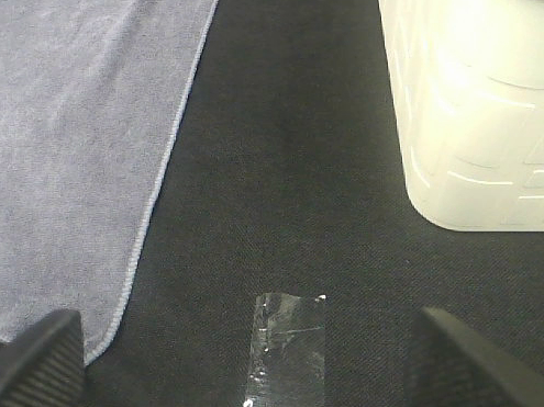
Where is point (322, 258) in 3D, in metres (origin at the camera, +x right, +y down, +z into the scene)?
(0.033, 0.036, 0.359)

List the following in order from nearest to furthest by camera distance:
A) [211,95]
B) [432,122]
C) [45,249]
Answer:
1. [432,122]
2. [45,249]
3. [211,95]

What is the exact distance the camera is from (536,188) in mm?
318

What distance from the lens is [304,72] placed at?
0.452 metres

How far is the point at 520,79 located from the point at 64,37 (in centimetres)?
38.7

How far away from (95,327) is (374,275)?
17.7 cm

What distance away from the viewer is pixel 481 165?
0.303 metres

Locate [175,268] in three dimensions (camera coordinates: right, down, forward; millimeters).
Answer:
(-64, 43, 358)

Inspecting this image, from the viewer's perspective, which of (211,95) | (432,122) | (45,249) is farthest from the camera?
(211,95)

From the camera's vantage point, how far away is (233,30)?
483mm

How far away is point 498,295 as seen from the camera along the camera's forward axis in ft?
1.127

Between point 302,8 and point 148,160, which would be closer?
point 148,160

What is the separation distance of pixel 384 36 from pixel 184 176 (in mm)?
209

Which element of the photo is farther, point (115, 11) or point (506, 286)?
point (115, 11)

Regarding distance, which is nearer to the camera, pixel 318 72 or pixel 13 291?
pixel 13 291

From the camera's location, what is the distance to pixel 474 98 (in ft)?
0.875

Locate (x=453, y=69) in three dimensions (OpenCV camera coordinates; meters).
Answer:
(0.086, -0.064, 0.268)

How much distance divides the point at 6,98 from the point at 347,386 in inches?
13.71

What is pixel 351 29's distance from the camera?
0.479 meters

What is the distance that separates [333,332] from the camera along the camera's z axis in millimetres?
332

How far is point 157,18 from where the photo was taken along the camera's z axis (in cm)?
49.4

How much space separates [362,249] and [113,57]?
0.270 meters
